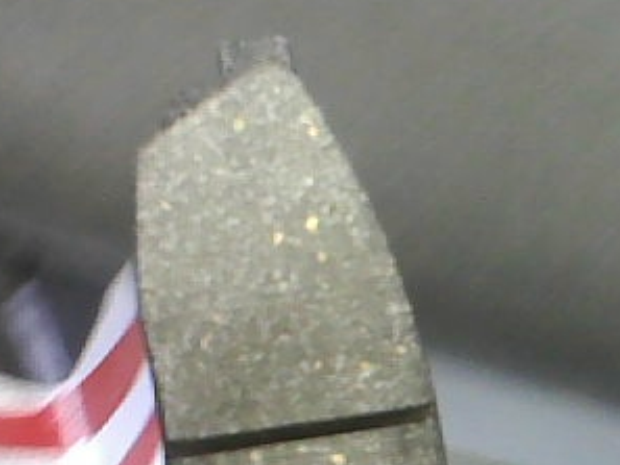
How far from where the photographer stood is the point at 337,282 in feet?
0.417

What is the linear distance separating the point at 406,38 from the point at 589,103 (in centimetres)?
7.3

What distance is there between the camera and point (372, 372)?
123mm

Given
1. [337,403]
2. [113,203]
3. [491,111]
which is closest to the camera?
[337,403]

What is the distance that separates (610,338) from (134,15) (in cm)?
20.8

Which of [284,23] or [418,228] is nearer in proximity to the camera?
[418,228]

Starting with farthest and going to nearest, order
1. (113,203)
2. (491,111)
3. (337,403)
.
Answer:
(491,111)
(113,203)
(337,403)

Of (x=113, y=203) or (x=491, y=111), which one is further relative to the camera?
(x=491, y=111)

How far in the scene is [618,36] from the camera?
0.406 meters

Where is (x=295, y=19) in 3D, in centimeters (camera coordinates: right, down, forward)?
(-0.5, -8.0, 39.5)

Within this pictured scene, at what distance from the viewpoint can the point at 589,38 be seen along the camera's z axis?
0.404 meters

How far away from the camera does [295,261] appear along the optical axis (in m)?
0.128

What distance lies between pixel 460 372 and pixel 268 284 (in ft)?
0.744

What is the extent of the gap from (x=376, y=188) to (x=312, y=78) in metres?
0.051

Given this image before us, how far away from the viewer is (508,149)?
375mm

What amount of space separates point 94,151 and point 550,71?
0.173 meters

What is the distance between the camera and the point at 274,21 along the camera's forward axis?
15.48 inches

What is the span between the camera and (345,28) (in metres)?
0.395

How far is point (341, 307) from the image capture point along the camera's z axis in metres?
0.126

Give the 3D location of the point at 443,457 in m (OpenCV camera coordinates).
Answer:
(0.016, 0.027, 0.121)

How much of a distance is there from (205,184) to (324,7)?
0.913 ft

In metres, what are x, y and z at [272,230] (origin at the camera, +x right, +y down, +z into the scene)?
(-0.005, 0.000, 0.130)
